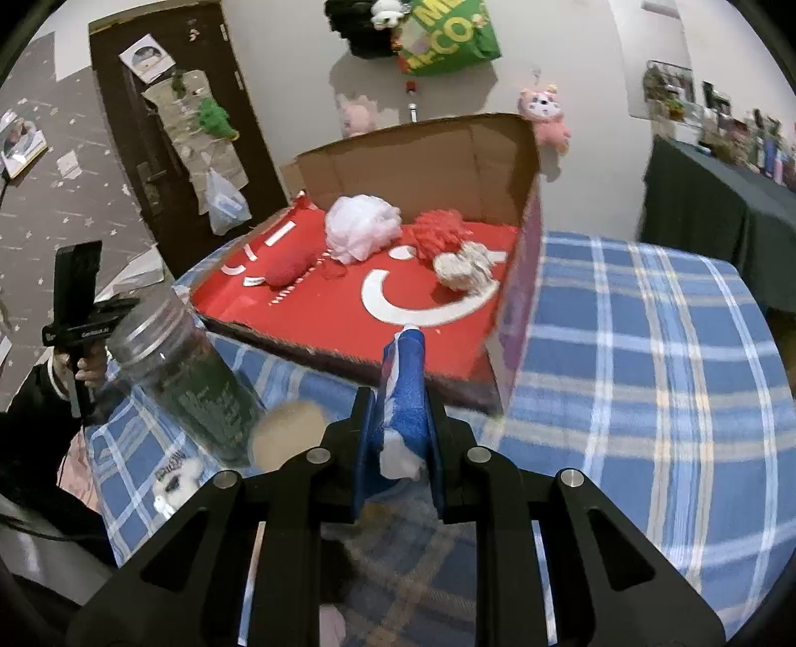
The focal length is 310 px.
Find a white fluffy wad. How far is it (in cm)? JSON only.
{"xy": [360, 223], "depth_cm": 33.0}
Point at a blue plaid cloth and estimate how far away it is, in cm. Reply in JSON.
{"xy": [653, 382], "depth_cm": 14.9}
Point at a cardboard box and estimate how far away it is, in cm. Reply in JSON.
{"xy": [476, 164], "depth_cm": 31.6}
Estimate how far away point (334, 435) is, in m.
0.088
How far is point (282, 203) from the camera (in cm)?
163.9
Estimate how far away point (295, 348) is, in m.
0.213
